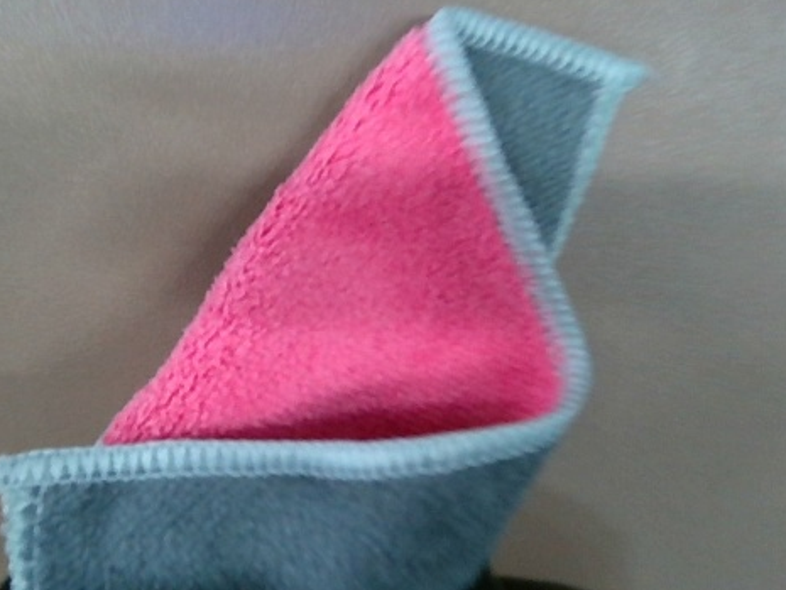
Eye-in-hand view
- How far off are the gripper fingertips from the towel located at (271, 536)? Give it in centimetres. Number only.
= 6.3
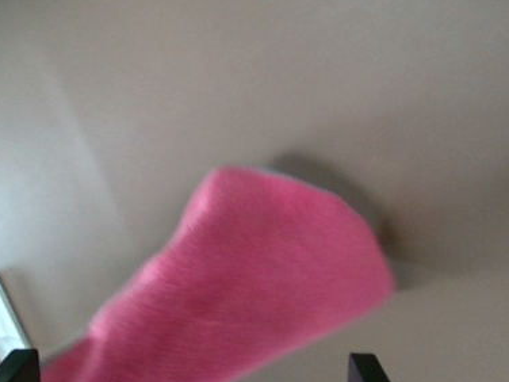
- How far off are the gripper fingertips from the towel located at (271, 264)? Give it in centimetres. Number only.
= 24.2
